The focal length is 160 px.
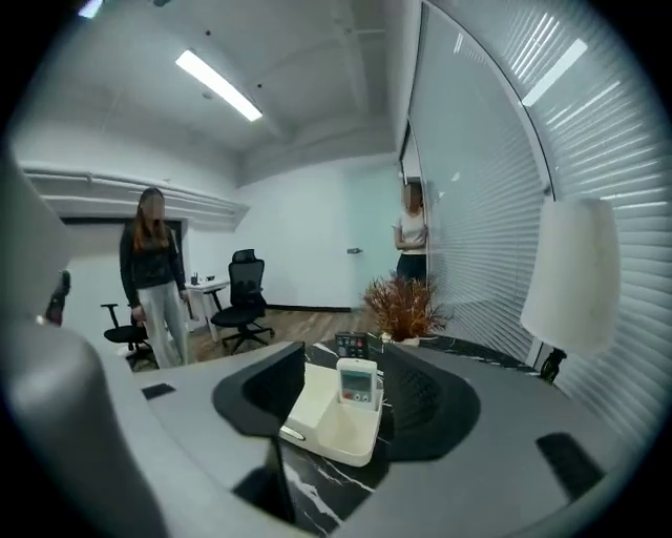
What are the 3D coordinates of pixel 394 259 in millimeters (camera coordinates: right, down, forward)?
(789, -116, 2235)

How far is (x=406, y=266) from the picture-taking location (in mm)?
1425

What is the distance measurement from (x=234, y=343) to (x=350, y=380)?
2221 mm

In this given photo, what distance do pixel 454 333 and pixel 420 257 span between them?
727 mm

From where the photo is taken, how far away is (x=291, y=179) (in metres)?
2.53

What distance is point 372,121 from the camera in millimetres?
2132

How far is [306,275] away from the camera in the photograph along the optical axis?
263.1cm

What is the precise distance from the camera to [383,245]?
2.25m

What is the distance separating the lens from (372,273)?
2.34 metres

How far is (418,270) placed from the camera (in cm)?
137.5

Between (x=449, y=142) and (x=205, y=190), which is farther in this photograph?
(x=205, y=190)

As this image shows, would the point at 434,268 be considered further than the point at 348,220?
No

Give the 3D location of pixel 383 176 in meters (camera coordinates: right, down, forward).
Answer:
(0.660, -1.370, 2.158)

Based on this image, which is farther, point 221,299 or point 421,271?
point 221,299

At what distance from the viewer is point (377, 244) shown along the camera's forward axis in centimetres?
227.7

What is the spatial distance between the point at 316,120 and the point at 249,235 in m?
2.54

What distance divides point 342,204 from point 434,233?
1.57 meters
